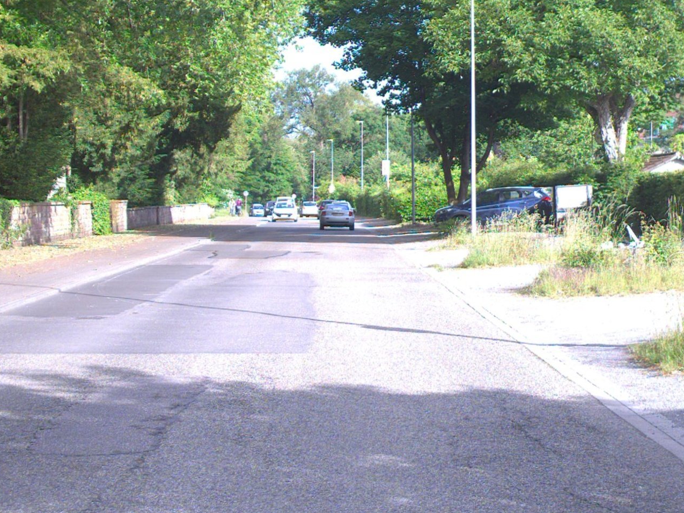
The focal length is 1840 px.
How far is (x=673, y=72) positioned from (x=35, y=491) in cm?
4820

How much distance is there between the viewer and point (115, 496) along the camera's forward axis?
8184mm

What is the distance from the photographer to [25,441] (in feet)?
32.9

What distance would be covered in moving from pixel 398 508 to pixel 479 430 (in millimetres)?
2865

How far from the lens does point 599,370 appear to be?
14835 mm

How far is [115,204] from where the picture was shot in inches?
2817

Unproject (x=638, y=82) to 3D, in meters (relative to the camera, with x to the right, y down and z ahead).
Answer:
(8.65, -5.03, 53.31)

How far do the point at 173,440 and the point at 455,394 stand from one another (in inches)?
119

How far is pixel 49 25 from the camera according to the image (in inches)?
1787

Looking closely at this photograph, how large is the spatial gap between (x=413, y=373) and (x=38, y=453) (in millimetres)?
5218

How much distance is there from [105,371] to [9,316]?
5.96 metres

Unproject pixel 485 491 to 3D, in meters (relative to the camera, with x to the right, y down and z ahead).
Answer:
(0.66, 1.08, 8.51)

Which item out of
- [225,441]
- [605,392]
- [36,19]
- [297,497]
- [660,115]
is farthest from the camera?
[660,115]

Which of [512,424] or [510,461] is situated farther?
[512,424]

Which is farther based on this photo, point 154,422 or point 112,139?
point 112,139

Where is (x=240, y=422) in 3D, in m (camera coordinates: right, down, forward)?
(-0.60, 0.98, 10.95)

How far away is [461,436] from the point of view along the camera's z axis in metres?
10.5

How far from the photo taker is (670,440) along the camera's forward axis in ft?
34.4

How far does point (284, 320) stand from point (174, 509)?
39.9ft

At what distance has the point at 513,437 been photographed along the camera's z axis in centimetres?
1049

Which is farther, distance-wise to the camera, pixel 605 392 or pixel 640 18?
pixel 640 18

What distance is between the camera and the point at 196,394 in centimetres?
1256

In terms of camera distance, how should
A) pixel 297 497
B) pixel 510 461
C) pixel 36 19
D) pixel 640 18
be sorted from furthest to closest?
1. pixel 640 18
2. pixel 36 19
3. pixel 510 461
4. pixel 297 497
